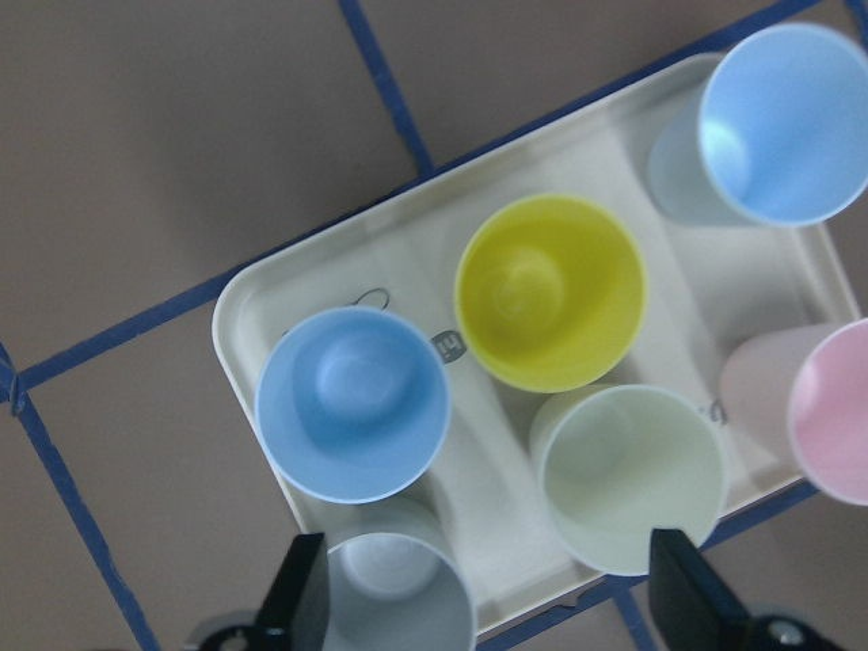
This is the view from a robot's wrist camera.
Should the TCP slide left or right to align with the IKEA cup at <549, 278>? Right
Still short of the pink cup at <794, 385> after the jaws advance 20 cm straight ahead? Yes or no? No
How far forward, along the gripper's axis, is the IKEA cup at <549, 278> from the tips of the jaws? Around 15.2 cm
With depth held fixed, what translation aligns the gripper with the pink cup at <794, 385>? 12.9 cm to the right, 2.4 cm up
how about the IKEA cup at <549, 278>, up or down from the gripper axis in the gripper cam? Up
